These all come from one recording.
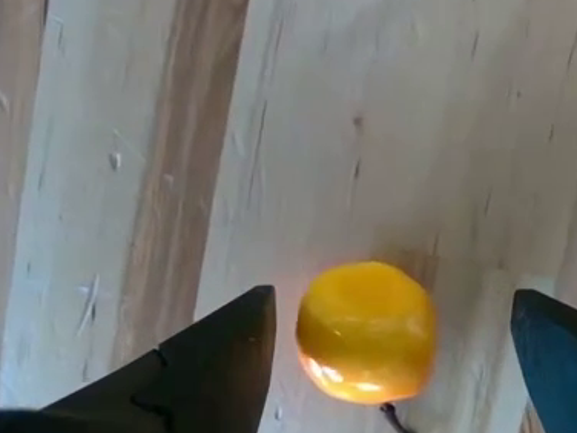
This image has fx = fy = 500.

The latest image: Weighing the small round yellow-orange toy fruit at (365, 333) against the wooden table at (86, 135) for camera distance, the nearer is the small round yellow-orange toy fruit.
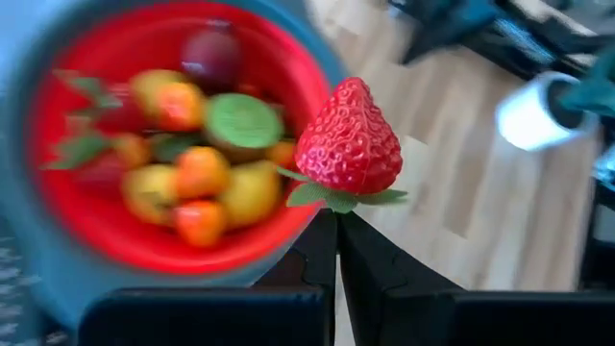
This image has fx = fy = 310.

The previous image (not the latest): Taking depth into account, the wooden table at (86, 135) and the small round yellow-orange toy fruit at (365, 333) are 8 cm apart.
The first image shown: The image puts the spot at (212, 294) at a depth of 12 cm.
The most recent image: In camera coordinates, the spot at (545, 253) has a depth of 46 cm.
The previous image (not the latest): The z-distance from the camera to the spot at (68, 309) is 13 cm.
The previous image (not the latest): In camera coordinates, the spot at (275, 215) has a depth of 12 cm.
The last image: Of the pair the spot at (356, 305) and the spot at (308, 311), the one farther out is the spot at (356, 305).
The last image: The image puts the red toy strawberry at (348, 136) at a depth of 9 cm.
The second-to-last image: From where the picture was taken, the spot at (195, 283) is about 12 cm away.
